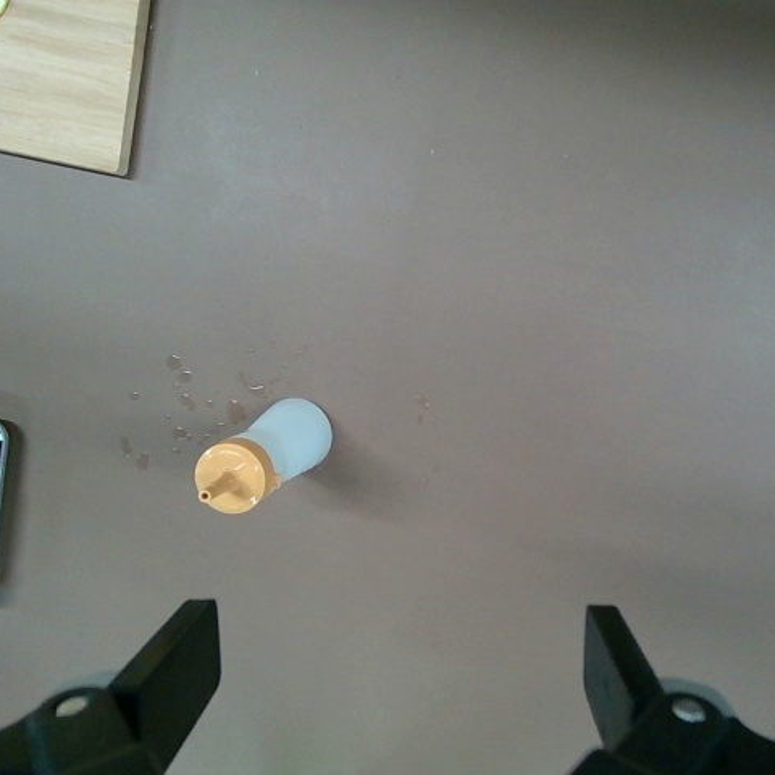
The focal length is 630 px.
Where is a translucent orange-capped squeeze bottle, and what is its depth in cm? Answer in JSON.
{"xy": [288, 439], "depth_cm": 50.7}
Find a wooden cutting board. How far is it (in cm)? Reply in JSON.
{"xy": [41, 84], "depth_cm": 56.7}
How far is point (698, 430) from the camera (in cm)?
57.9
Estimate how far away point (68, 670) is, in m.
0.66
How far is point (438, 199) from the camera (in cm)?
56.7
